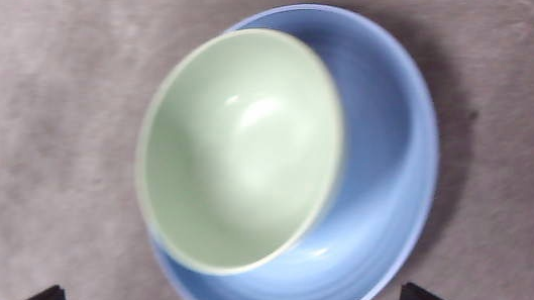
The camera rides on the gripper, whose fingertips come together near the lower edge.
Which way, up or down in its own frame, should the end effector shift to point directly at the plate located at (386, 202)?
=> down
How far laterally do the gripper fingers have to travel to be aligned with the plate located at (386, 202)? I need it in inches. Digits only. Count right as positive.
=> 3.4
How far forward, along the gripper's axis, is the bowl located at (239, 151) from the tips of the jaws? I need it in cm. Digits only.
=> 19.7
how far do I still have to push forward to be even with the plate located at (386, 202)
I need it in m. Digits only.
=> 0.134
